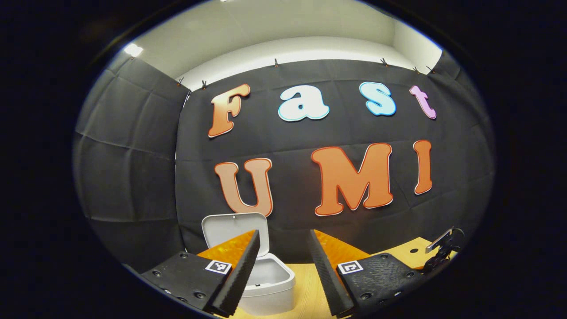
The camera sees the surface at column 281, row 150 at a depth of 659mm.
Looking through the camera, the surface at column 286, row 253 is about 618mm away.
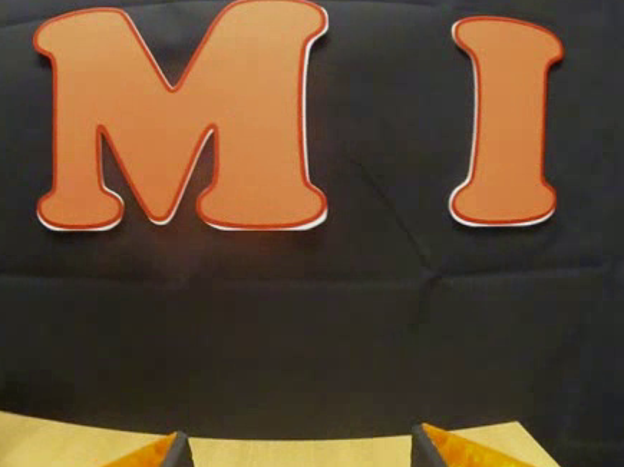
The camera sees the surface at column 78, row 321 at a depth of 559mm.
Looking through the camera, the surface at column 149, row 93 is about 494mm away.
